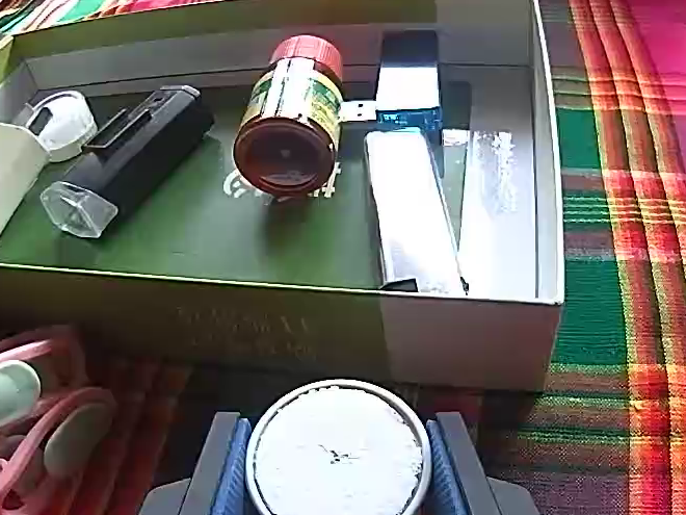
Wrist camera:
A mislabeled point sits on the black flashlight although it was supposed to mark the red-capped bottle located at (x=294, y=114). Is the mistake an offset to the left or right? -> left
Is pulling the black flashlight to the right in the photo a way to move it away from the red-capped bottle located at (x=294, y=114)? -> no
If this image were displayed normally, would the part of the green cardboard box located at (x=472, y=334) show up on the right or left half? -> right
